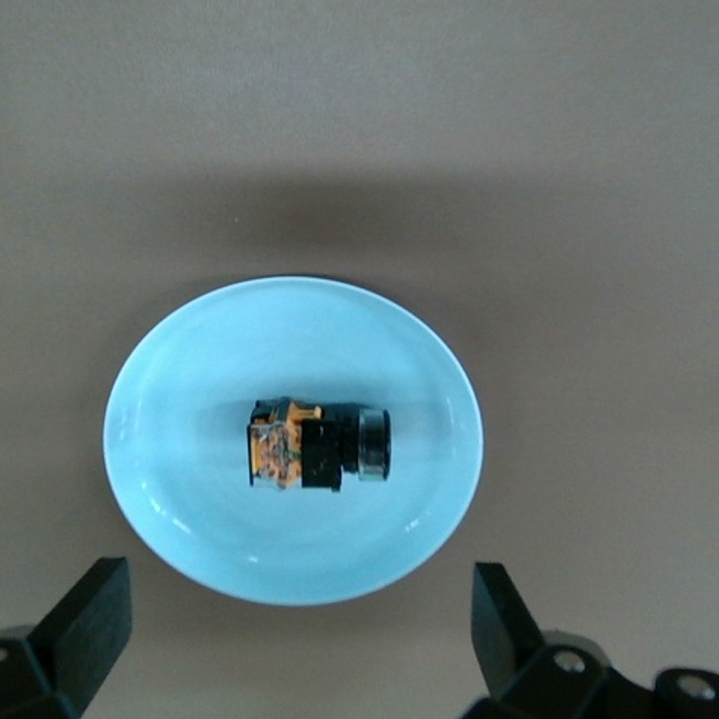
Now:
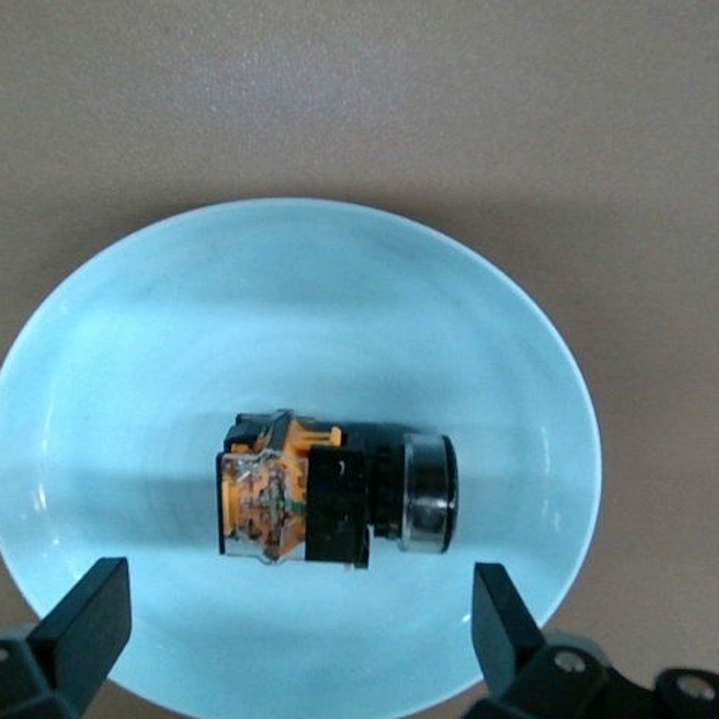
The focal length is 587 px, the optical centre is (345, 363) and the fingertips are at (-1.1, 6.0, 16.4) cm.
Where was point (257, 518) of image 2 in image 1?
[272, 463]
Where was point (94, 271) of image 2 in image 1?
[166, 323]
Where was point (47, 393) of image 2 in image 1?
[138, 394]
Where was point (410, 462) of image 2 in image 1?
[362, 427]
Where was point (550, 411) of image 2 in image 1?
[453, 393]
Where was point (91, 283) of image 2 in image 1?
[165, 329]
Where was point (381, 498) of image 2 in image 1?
[345, 448]
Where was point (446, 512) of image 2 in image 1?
[384, 455]
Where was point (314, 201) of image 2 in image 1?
[304, 278]
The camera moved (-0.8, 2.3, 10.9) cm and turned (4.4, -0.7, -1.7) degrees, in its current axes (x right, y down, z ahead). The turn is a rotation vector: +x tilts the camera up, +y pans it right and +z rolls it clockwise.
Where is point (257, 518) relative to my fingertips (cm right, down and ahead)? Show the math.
In image 1: (272, 463)
Lens distortion: small
With the camera's turn undone = (272, 463) rotated by (-4.4, 0.7, 1.7) degrees = (275, 508)
Shift in x = 275 - 257 = 18 px
Pixels from centre = 275 - 345 = -70 px
Depth = (focal length * move right - pixels from centre * move ahead) / shift = (587 * (-0.8) - (-70) * 10.9) / 18 = (-469.6 - (-763)) / 18 = 293.4 / 18 = 16.3 cm
Right of the camera = (x - centre x) * depth / focal length = (257 - 345) * 16.3 / 587 = -2.4 cm
Down from the camera = (y - centre y) * depth / focal length = (518 - 363) * 16.3 / 587 = 4.3 cm
From the fingertips = (right, down, depth) - fingertips = (-2.4, 4.3, 16.3) - (-1.1, 6.0, 16.4) = (-1.3, -1.7, -0.1) cm
Would closing now pinch that exact spot? maybe
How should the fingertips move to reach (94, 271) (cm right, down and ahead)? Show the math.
In image 1: (166, 323)
Lens distortion: small
With the camera's turn undone = (166, 323) rotated by (-4.4, 0.7, 1.7) degrees = (175, 363)
Shift in y = 363 - 271 = 92 px
Pixels from centre = 363 - 363 = 0 px
Depth = (focal length * move down - pixels from centre * move ahead) / shift = (587 * 2.3 - 0 * 10.9) / 92 = (1350.1 - 0) / 92 = 1350.1 / 92 = 14.7 cm
Right of the camera = (x - centre x) * depth / focal length = (94 - 345) * 14.7 / 587 = -6.3 cm
Down from the camera = (y - centre y) * depth / focal length = (271 - 363) * 14.7 / 587 = -2.3 cm
From the fingertips = (right, down, depth) - fingertips = (-6.3, -2.3, 14.7) - (-1.1, 6.0, 16.4) = (-5.2, -8.3, -1.7) cm
Would closing now pinch that exact spot? no
